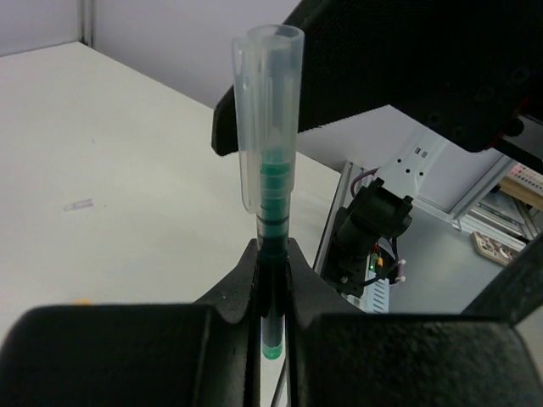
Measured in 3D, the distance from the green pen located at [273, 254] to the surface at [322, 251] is 46 cm.
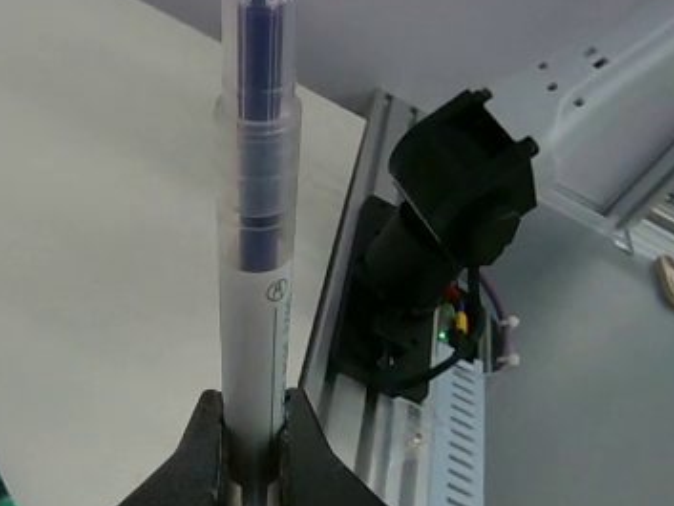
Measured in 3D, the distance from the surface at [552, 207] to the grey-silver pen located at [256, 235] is 74 cm.
